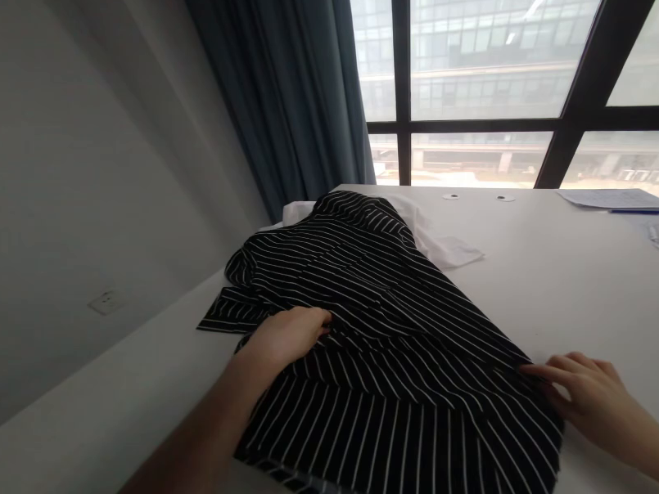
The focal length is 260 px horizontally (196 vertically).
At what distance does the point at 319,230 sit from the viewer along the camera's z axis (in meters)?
0.548

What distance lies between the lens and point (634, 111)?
85.9 cm

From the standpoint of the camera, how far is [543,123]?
0.981 m

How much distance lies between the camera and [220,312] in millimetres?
515

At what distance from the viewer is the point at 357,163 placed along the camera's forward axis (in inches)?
51.52

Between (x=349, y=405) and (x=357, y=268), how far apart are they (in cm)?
23.8

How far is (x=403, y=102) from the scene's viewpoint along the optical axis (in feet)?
3.884

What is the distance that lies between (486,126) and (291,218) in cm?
132.5

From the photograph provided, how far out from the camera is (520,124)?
1059 millimetres

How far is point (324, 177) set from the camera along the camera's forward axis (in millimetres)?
1493

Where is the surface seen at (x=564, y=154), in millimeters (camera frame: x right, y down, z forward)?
(1172, -625, 1017)

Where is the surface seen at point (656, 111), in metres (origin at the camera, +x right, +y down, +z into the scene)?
(1.569, -0.886, 0.846)

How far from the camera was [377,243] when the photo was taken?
47.4 centimetres

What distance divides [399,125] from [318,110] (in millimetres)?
417

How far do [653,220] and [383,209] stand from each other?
2.663 feet

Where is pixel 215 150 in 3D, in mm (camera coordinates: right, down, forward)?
(-547, -652, 1454)
